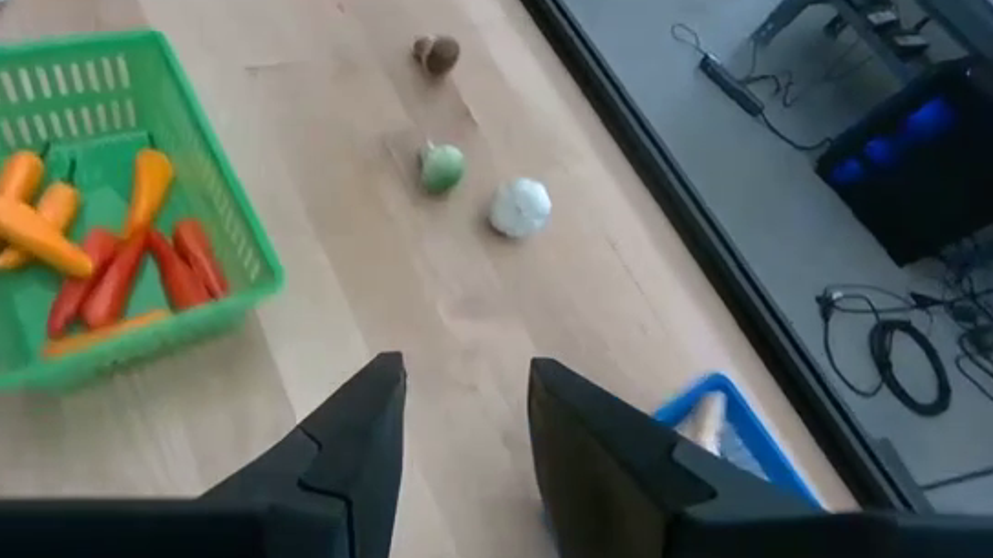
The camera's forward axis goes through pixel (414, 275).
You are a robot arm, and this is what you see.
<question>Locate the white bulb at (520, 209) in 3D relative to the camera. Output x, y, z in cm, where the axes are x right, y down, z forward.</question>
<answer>(6.0, -4.0, 35.3)</answer>
